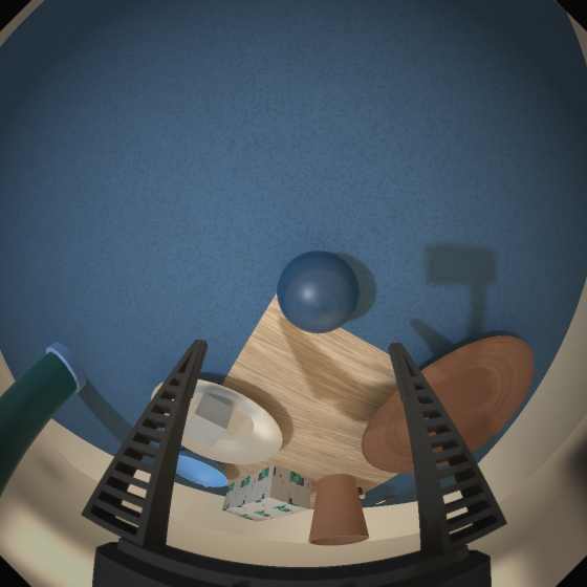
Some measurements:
The 3D distance between the cup at [338, 513] and the block at [209, 420] comes to 23cm.
Depth-wise, of the plate at [242, 432] and the bowl at [200, 470], the nearer is the plate.
Of the box at [268, 495] and the block at [209, 420], the one farther from the camera is the box.
The range from the camera to the key at [388, 498] is 35cm.
